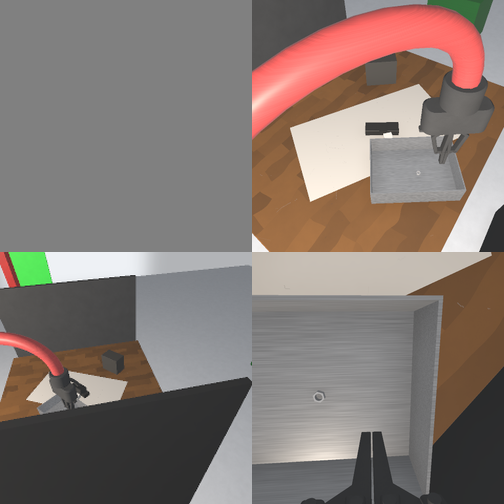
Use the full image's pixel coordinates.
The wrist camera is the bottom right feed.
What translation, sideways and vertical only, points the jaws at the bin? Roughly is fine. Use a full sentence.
To line the gripper up with the bin, it should move 1 cm left and 2 cm up.
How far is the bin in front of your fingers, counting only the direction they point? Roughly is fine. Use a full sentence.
Counting only the direction the gripper points, the bin is ahead of the jaw tips by 7 cm.
